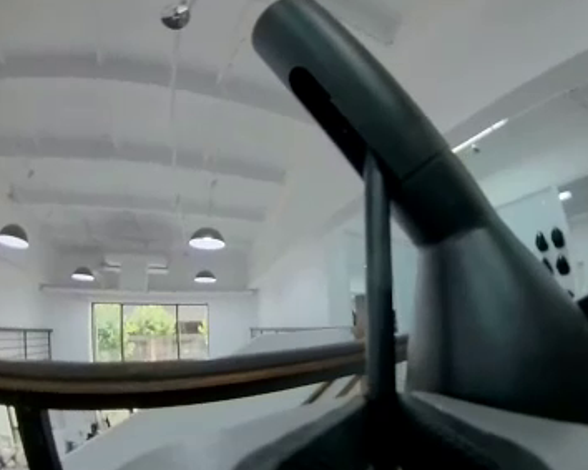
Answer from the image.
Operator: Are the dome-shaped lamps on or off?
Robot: They are on
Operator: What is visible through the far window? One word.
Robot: Greenery
Operator: Between the point at x=346, y=384 and the thin dark rod at x=374, y=347, what's the distance in cm? Just the number.
Robot: 250.1
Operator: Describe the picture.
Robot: A large dark gripper part and a thin upright rod fill the foreground of a bright white room with a railing, hanging lamps and a far window.
